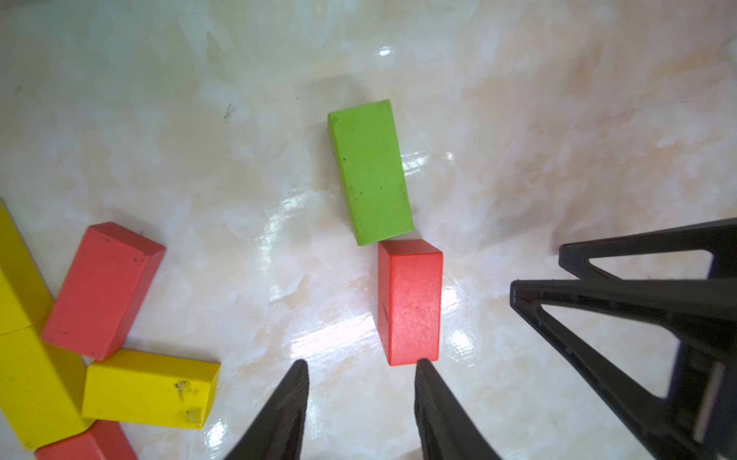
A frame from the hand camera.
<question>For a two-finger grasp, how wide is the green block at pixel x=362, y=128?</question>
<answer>0.03 m.</answer>
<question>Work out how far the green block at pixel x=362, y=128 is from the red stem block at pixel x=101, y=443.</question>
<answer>0.21 m.</answer>
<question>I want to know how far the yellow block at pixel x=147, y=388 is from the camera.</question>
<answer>0.14 m.</answer>
